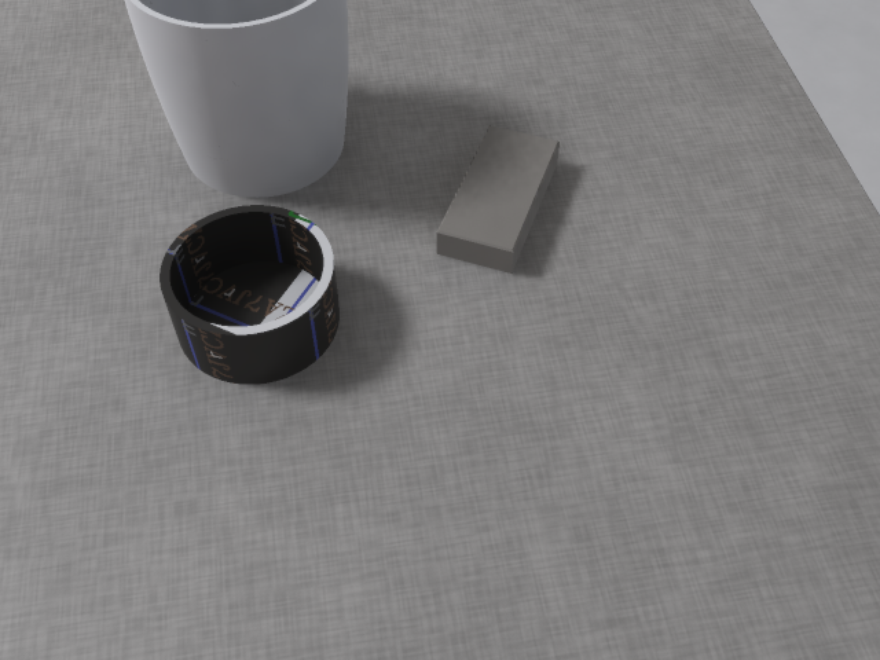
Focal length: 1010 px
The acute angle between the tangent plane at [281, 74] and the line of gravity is 2 degrees.
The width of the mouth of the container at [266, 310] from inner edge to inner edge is 59 millimetres.
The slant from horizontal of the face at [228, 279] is 0 degrees.
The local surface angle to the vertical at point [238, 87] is 3 degrees.
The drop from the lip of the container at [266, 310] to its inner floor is 30 millimetres.
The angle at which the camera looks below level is 52 degrees.
